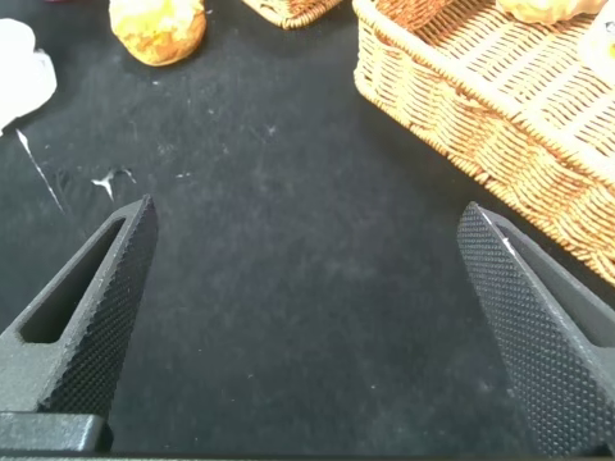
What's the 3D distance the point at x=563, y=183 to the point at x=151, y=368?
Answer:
about 24.6 cm
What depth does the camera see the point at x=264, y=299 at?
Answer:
about 25.2 cm
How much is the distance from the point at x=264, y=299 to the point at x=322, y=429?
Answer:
about 7.9 cm
